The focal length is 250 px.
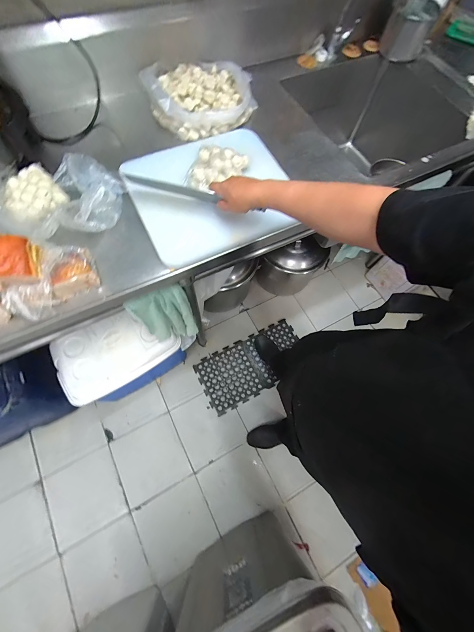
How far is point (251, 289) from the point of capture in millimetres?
1494

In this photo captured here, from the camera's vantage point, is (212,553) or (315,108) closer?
(212,553)

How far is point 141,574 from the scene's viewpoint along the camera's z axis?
102.1 centimetres

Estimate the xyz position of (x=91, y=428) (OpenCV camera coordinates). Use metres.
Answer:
(-0.707, 0.544, 1.213)

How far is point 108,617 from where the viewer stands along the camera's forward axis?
982mm

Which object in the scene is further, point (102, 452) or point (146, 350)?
point (102, 452)

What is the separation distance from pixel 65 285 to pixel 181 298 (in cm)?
27.3

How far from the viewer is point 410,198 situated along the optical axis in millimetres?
329

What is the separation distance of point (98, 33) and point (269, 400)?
1490mm

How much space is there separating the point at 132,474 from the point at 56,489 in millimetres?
344

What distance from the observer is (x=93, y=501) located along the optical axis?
1118 millimetres

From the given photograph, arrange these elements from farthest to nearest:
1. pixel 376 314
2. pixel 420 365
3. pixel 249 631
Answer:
pixel 249 631
pixel 376 314
pixel 420 365

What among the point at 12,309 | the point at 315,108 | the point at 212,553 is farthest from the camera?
the point at 315,108

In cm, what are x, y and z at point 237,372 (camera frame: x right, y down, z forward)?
(0.1, 30.2, 134.3)

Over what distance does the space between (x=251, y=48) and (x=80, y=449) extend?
5.867 feet

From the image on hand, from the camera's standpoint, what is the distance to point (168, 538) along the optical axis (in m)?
1.082

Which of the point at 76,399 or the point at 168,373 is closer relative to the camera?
the point at 76,399

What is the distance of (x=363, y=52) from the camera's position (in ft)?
3.102

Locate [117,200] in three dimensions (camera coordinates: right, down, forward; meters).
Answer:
(-0.294, -0.284, 0.618)

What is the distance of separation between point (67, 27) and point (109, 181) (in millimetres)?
511

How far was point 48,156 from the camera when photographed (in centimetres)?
68.9

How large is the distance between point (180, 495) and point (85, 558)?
0.435m

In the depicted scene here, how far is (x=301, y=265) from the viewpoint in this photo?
1244 millimetres
